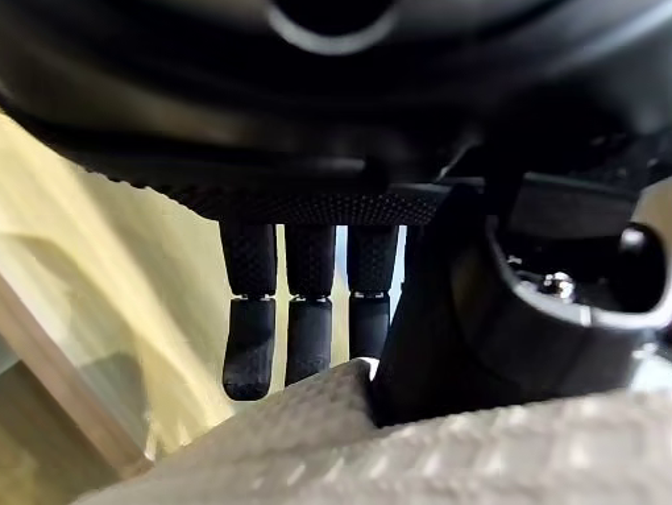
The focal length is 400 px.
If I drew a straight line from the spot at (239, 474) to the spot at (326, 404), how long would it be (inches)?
0.8 inches
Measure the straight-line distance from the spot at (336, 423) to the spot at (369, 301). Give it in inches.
3.4 inches
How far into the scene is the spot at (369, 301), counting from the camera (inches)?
6.2 inches
